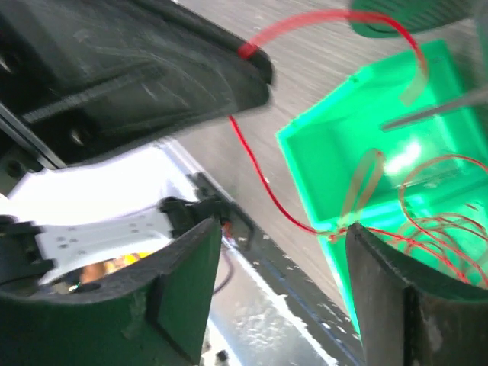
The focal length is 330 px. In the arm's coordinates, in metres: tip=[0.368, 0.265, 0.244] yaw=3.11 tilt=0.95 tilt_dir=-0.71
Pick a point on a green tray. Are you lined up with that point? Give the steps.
Green tray: at (329, 136)
Spot straight below the gripper: (451, 157)
Gap right in the picture ~ -0.158 m
Gap up in the picture ~ -0.009 m (measured parallel to the ground, though from here the point appears above the landing spot)
Picture right, in the arm's axes = (cos(yaw), sin(yaw)) = (cos(3.11), sin(3.11)) = (-1.000, 0.032)
Picture up, in the arm's axes = (-sin(yaw), cos(yaw)) = (-0.032, -1.000)
Move = gap right * picture right + gap up * picture up = -0.158 * (-1.000, 0.032) + (-0.009) * (-0.032, -1.000) = (0.158, 0.004) m
New position = tip + move = (0.368, 0.265) + (0.158, 0.004) = (0.526, 0.269) m
Length of the move = sqrt(0.158**2 + 0.004**2) = 0.158 m
Lined up (within 0.02 m)? 0.158 >= 0.02, so no
